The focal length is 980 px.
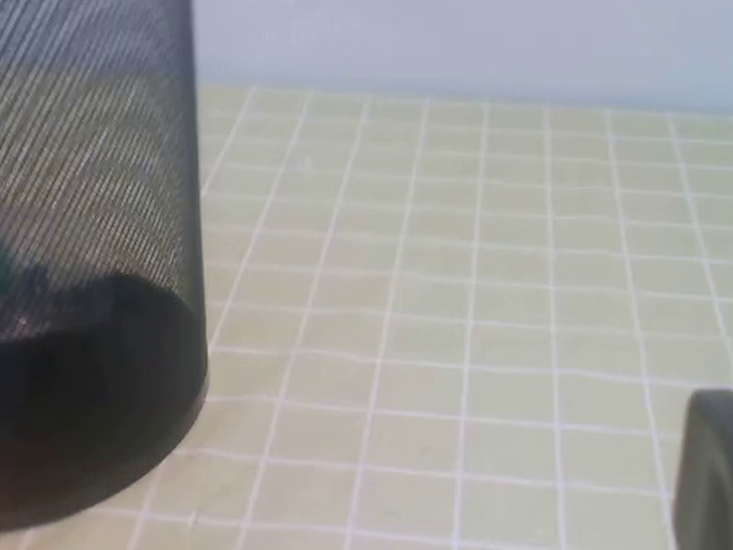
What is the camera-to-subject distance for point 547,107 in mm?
935

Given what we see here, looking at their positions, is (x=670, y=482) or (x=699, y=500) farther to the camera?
(x=670, y=482)

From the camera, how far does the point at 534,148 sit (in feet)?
2.823

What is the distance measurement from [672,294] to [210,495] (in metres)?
0.341

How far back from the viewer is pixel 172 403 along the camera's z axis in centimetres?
54.7

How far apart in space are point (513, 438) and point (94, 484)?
0.759 feet

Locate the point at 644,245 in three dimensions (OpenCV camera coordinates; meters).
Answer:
(0.206, -0.022, 0.725)

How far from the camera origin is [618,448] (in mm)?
553

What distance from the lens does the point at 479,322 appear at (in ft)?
2.156

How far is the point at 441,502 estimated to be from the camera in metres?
0.526

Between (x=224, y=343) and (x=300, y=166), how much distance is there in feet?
0.804

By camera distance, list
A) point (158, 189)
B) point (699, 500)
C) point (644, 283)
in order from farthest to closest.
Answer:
point (644, 283) → point (158, 189) → point (699, 500)

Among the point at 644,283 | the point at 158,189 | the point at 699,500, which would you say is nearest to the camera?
the point at 699,500

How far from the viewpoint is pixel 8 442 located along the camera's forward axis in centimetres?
47.6

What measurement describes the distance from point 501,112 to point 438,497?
1.593 ft

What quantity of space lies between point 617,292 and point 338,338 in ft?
0.645

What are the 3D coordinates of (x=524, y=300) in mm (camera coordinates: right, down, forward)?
(109, 18, 674)

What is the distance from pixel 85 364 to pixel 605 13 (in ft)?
1.818

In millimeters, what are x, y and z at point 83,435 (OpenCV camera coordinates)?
(-142, 81, 500)

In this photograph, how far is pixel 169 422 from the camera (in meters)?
0.551

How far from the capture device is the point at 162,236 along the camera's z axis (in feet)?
1.566

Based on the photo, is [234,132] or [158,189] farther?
[234,132]

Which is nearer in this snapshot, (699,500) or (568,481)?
(699,500)
